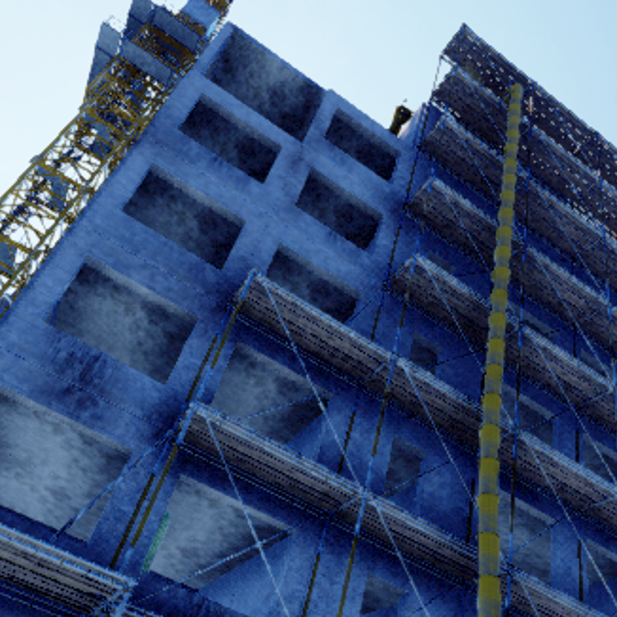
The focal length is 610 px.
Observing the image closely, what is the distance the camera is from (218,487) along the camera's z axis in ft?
41.2

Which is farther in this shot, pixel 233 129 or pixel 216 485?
pixel 233 129

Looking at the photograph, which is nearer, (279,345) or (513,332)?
(279,345)

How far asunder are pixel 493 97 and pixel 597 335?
10.6 m

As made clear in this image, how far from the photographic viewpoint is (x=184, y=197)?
1842cm

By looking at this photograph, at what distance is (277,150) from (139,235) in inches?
273

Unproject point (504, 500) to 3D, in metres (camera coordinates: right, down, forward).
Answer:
(6.01, 5.93, 17.99)

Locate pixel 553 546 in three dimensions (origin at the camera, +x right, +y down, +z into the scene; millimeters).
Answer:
(7163, 6951, 16900)

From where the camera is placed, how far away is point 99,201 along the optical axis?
15.5 m

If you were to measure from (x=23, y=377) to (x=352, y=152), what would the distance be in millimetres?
16962

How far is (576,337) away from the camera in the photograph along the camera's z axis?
23.4 meters

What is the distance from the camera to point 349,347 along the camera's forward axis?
1530 cm

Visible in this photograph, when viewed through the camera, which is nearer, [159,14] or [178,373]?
[178,373]

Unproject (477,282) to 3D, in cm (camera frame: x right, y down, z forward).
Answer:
(595, -73, 2210)

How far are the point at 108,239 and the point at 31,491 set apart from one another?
290 inches

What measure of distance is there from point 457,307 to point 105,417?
36.7 feet

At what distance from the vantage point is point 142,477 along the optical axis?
11847 mm

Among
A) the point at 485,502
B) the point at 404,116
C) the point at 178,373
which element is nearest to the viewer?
the point at 485,502

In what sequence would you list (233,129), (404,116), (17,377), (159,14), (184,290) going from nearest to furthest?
(17,377) → (184,290) → (233,129) → (404,116) → (159,14)

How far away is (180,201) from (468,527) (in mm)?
12248

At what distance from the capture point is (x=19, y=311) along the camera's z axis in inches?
501

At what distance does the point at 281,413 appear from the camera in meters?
17.6

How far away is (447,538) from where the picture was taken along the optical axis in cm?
1262
